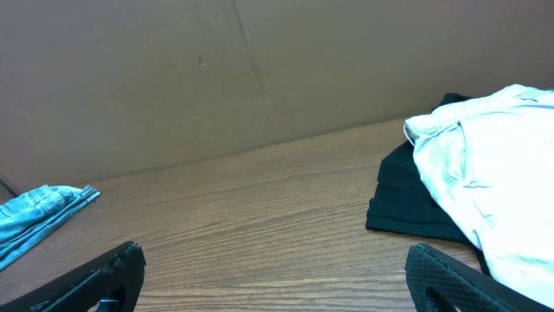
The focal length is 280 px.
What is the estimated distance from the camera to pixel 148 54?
565 millimetres

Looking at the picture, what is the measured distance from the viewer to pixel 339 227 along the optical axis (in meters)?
0.36

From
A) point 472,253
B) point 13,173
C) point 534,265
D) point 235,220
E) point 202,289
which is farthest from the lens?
point 13,173

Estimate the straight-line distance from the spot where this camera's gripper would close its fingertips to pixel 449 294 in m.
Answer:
0.05

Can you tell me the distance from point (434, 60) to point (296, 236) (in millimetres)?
426

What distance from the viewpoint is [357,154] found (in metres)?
0.50

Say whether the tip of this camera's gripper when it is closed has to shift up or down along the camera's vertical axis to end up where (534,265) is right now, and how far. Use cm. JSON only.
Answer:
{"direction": "down", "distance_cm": 5.2}

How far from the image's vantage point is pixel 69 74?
1.982 ft

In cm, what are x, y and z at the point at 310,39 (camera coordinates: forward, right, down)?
(52.5, 6.7, -21.6)

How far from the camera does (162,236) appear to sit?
1.481 feet

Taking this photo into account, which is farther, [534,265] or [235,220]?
[235,220]

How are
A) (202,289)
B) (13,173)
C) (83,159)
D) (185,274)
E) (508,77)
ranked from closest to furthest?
(202,289), (185,274), (508,77), (83,159), (13,173)

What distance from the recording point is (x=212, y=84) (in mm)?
589

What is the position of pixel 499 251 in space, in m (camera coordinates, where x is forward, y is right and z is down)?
(0.235, 0.190, 0.082)

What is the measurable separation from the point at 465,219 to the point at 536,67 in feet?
1.48

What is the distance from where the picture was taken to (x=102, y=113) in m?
0.65

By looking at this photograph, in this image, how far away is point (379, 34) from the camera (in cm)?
51.0

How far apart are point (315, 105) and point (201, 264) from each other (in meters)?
0.38

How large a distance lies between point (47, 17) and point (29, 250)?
450mm

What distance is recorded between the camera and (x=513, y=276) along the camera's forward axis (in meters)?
0.22

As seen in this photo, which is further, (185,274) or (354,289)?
(185,274)

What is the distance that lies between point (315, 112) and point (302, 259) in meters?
0.35

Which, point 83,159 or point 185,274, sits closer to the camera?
point 185,274

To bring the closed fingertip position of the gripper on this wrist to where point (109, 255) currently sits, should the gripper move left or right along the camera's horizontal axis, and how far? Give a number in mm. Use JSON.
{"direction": "left", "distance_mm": 46}

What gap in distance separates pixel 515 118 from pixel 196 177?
547 mm

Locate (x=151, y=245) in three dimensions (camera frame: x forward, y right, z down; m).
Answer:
(0.438, -0.194, 0.142)

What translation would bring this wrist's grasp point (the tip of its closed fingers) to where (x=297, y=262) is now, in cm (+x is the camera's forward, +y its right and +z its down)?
(23.4, 2.7, 9.1)
